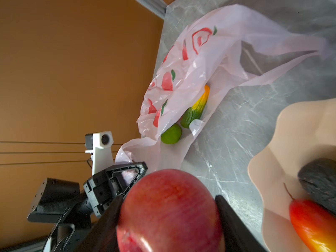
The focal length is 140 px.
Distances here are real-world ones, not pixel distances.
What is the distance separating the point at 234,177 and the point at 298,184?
11.5 centimetres

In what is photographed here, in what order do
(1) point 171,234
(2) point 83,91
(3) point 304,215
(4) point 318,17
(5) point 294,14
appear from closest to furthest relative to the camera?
(1) point 171,234, (3) point 304,215, (4) point 318,17, (5) point 294,14, (2) point 83,91

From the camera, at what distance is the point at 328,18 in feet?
0.691

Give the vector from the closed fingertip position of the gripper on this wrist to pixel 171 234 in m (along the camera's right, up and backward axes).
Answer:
(-0.001, 0.005, 0.035)

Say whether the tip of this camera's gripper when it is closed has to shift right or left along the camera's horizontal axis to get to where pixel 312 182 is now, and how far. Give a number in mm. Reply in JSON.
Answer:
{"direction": "right", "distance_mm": 180}

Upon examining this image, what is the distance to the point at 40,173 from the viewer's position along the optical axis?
0.551 meters

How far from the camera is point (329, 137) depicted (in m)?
0.185

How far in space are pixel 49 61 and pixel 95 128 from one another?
0.876ft

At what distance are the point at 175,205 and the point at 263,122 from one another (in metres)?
0.277

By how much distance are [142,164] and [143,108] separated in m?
0.223

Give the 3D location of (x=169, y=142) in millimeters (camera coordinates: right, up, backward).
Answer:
(5, -44, -430)

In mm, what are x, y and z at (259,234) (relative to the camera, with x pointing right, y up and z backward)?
(170, -188, -263)

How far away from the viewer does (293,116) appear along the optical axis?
19.1cm

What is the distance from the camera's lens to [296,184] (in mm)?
210

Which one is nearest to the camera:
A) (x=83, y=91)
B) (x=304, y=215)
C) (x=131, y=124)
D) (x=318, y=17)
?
(x=304, y=215)

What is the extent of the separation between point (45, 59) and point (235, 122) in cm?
62.0

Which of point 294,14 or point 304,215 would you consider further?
point 294,14

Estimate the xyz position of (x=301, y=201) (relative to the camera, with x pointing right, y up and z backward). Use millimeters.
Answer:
(179, -94, -187)

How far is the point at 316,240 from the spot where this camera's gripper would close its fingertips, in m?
0.192

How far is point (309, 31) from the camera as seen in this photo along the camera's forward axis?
22.8cm

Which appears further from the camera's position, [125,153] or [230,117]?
[230,117]

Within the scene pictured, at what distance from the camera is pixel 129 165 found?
0.892 ft

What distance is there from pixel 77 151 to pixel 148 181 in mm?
643

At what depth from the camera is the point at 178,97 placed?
27.2cm

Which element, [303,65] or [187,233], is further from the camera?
[303,65]

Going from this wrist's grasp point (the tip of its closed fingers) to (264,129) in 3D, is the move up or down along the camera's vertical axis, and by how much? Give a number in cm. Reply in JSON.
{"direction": "up", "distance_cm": 4.1}

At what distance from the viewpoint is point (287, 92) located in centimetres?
24.5
